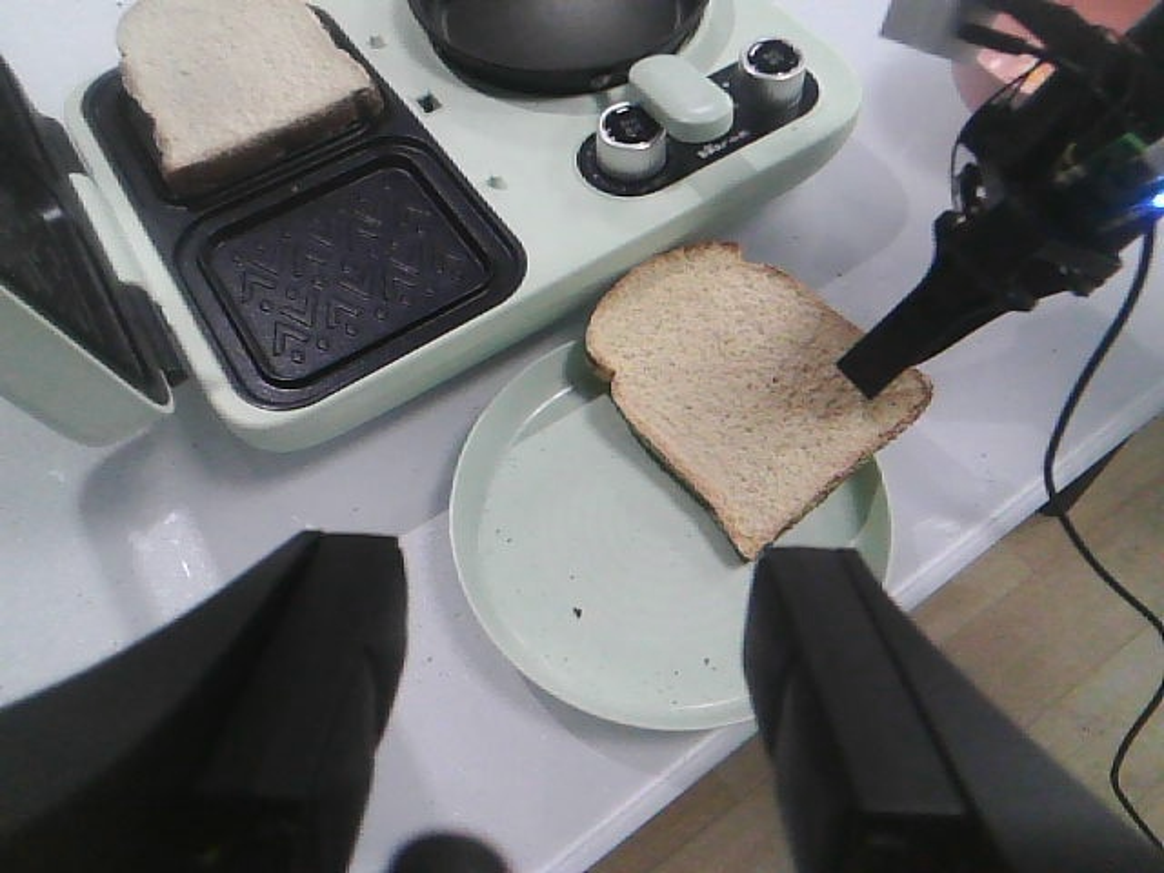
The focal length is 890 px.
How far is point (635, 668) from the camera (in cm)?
36.2
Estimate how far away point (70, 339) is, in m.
0.27
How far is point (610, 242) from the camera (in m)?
0.41
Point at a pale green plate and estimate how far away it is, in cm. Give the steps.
Location: (582, 582)
Edges: (479, 419), (718, 726)
Size in the image = √((718 - 479)² + (726 - 419)²) = 389 px
Actual size ≈ 16.4 cm
Depth = focal length · actual size / size in the image = 890 · 16.4 / 389 = 37.5 cm
